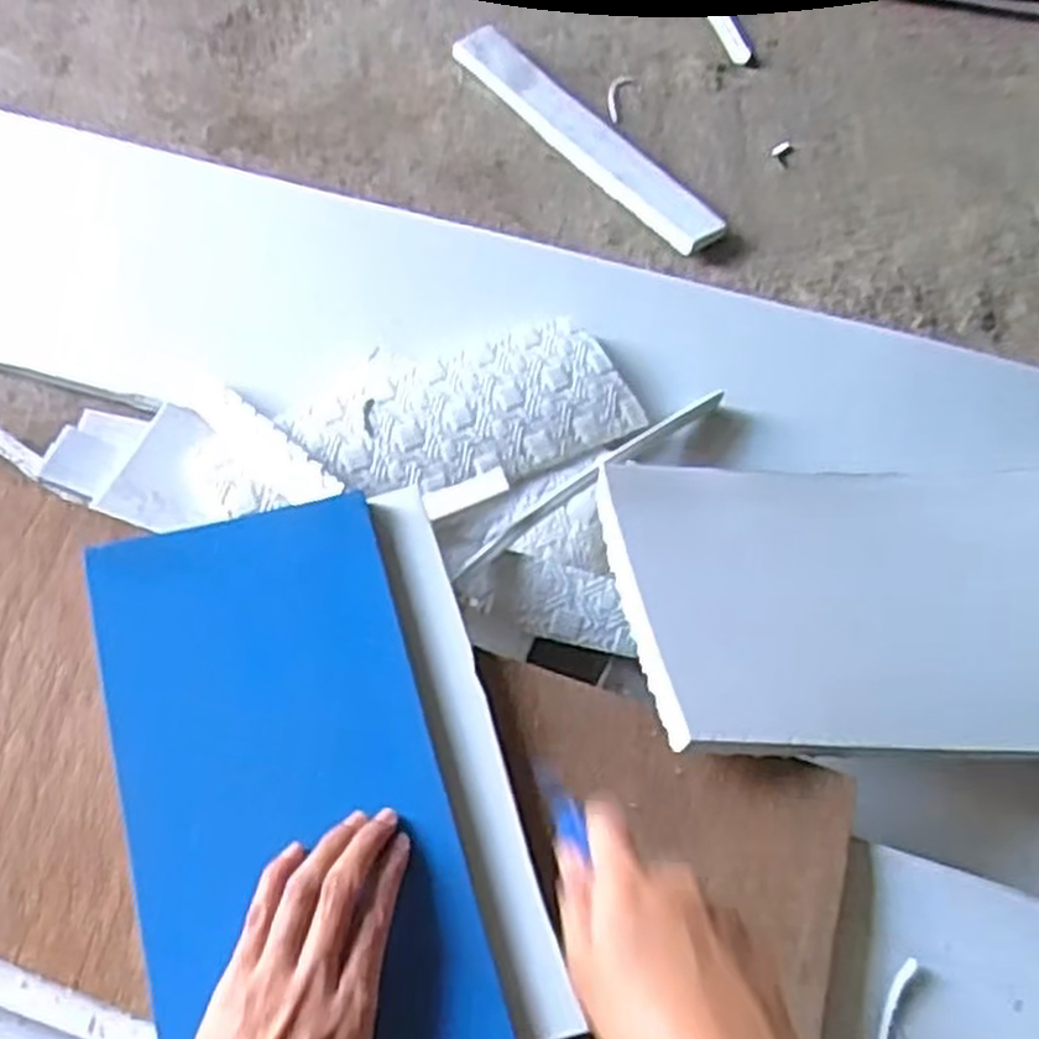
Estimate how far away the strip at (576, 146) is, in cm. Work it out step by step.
Opposite edges: (462, 38), (711, 245)
True size ≈ 27.0 cm
Apparent size = √((711 - 462)² + (245 - 38)²) = 324 px
Focal length ≈ 980 px
Depth = focal length · true size / apparent size = 980 · 27.0 / 324 = 81.7 cm
